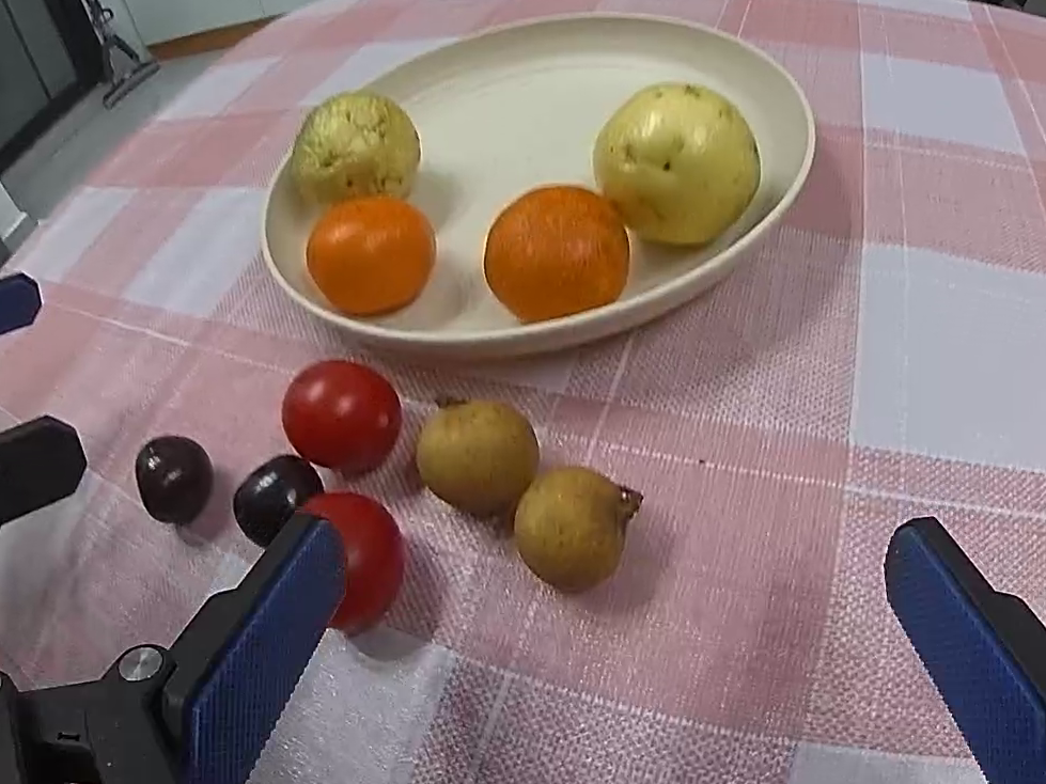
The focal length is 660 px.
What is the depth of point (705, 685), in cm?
12.0
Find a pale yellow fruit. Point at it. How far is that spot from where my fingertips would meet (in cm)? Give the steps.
Where the fingertips would meet: at (621, 522), depth ~ 12.9 cm
Pale yellow fruit: at (677, 156), depth ~ 16.0 cm
Forward = object depth - fingertip depth = 16.0 - 12.9 = 3.1 cm
Right of the fingertips ~ 1.4 cm
Down from the fingertips ~ -8.3 cm
Distance = sqrt(forward**2 + right**2 + down**2) = sqrt(3.1**2 + 1.4**2 + (-8.3)**2) = 9.0 cm
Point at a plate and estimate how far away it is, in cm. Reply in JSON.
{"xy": [511, 108], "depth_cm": 26.0}
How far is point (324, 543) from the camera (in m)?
0.101
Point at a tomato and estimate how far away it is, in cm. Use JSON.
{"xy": [339, 407], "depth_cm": 14.4}
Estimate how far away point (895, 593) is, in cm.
10.3
